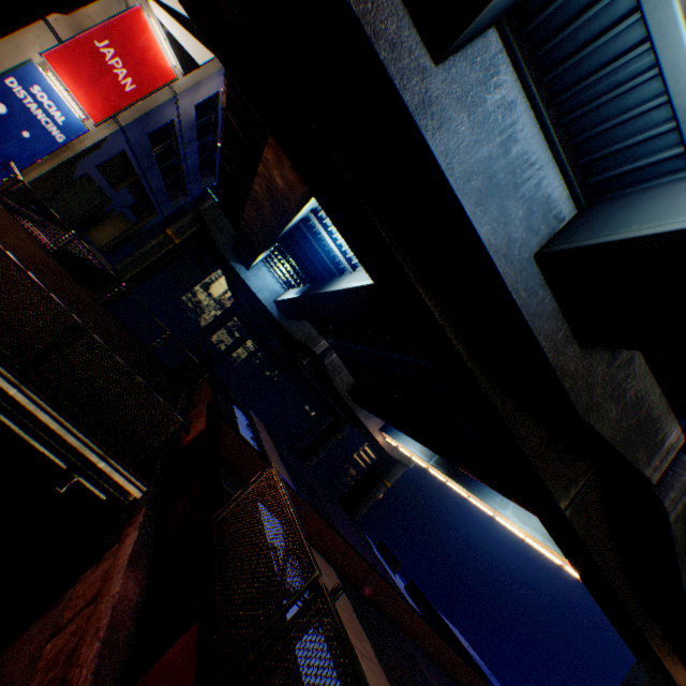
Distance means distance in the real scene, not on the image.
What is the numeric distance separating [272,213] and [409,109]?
10.9 meters

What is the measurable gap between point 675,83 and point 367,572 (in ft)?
53.4

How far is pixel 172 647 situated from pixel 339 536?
37.0 ft

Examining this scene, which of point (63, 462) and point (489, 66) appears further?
point (63, 462)

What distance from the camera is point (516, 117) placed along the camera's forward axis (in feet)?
18.0

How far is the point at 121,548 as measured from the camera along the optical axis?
5004 millimetres

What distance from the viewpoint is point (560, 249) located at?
5484 millimetres

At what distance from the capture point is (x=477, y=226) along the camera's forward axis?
5.39m

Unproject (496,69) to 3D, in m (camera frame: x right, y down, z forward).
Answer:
(2.36, -4.21, 5.27)

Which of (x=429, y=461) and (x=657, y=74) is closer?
(x=657, y=74)

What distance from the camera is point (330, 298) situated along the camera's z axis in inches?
658

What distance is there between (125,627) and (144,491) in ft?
10.4

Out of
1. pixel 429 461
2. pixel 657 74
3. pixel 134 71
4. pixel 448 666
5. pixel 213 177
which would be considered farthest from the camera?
pixel 213 177

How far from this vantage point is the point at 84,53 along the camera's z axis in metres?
13.5

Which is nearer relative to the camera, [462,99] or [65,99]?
[462,99]

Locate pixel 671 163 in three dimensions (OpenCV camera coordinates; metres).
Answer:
(4.80, -2.62, 5.01)

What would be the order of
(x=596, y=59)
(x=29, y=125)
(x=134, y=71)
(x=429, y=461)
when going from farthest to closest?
(x=429, y=461), (x=134, y=71), (x=29, y=125), (x=596, y=59)

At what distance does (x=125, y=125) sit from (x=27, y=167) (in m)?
4.43

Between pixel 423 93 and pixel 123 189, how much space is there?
23321 mm

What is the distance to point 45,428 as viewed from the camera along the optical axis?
6035mm

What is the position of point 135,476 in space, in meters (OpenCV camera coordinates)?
(-3.93, 2.53, 6.50)

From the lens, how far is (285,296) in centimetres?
2664

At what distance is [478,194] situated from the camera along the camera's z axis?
5344 millimetres
